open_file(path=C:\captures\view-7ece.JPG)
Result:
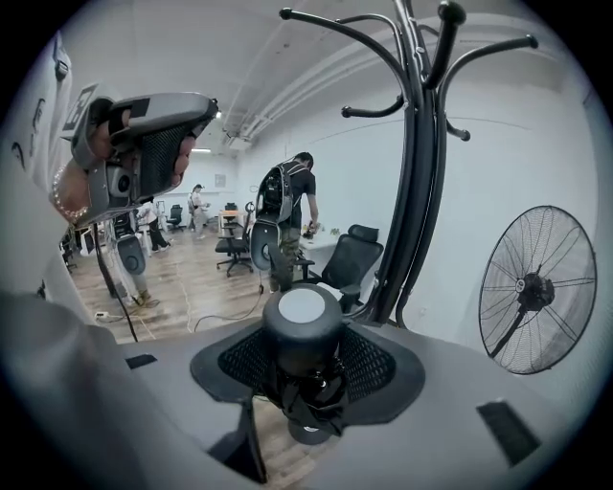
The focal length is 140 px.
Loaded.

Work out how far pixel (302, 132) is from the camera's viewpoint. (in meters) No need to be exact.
2.1 m

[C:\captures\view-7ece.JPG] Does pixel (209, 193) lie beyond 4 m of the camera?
Yes

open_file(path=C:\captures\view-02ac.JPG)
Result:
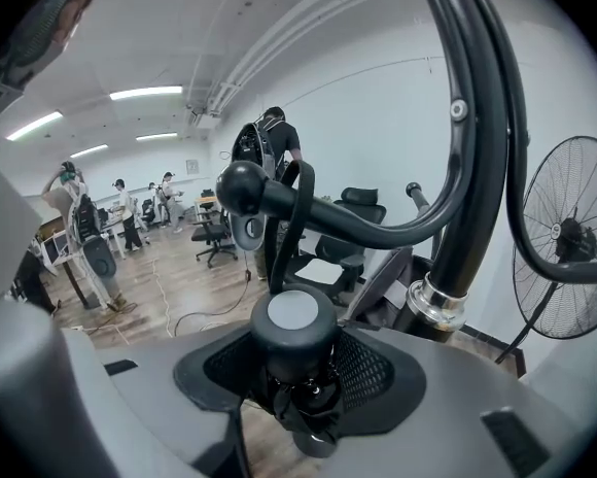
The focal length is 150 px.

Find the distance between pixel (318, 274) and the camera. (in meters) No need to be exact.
1.1 m

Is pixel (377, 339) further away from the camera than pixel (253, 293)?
No

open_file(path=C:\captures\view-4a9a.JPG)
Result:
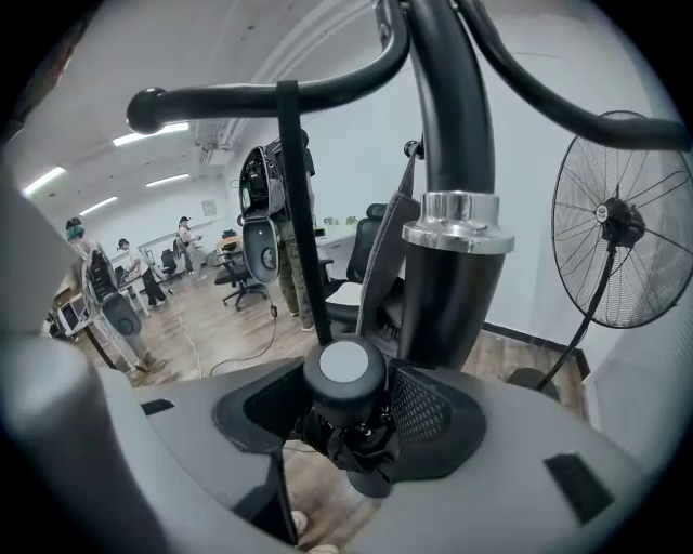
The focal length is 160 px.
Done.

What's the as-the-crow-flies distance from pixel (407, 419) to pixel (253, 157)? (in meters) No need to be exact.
1.3 m

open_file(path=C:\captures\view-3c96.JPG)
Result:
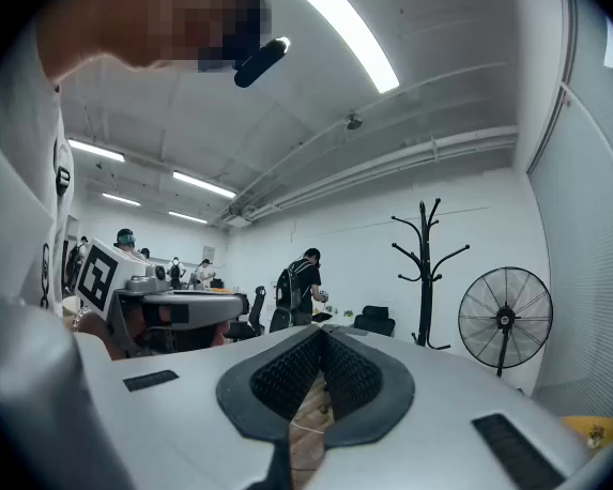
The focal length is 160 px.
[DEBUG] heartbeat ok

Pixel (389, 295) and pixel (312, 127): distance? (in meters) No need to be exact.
2.8 m

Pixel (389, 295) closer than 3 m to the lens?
Yes

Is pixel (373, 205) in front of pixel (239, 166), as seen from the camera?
Yes

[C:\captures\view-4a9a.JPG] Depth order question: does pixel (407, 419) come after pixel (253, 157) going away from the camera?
No

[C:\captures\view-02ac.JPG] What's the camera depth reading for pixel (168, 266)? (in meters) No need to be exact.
2.0 m

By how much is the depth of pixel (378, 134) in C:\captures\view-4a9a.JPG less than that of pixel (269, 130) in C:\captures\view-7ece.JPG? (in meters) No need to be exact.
2.0 m

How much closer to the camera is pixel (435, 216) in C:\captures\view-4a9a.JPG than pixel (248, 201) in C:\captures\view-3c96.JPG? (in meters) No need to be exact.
4.1 m

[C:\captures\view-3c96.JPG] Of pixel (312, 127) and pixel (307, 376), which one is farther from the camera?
Pixel (312, 127)

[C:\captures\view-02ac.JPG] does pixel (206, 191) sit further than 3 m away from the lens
Yes

